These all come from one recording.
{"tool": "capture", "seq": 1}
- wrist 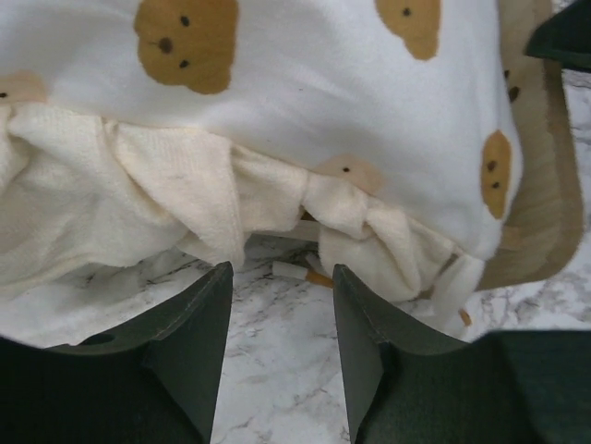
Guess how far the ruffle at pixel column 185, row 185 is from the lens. Approximately 0.142m.
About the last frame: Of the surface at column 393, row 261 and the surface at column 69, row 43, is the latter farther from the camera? Nope.
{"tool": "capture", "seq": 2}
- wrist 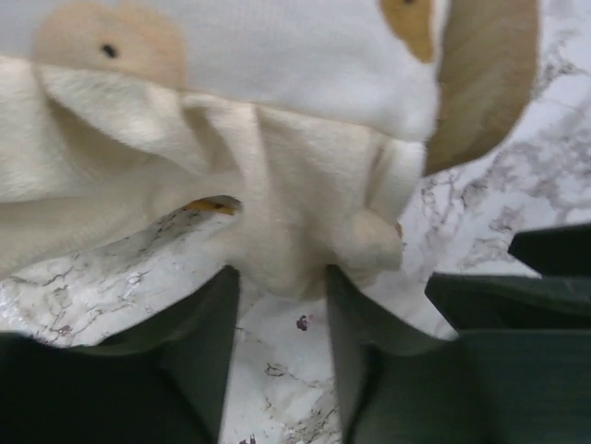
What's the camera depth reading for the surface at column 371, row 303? Approximately 0.101m.
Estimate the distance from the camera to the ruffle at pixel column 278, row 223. Approximately 0.101m.
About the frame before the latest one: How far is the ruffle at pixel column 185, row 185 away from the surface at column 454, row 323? Approximately 0.251m.
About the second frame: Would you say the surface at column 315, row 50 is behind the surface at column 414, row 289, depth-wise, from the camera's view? Nope.
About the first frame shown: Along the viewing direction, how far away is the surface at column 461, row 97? Approximately 0.139m.
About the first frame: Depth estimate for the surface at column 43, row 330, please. Approximately 0.243m.
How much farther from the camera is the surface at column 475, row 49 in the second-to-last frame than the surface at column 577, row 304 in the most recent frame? 0.050m.
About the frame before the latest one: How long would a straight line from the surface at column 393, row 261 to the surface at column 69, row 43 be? Approximately 0.148m.
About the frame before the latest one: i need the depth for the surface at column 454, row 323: Approximately 0.297m.
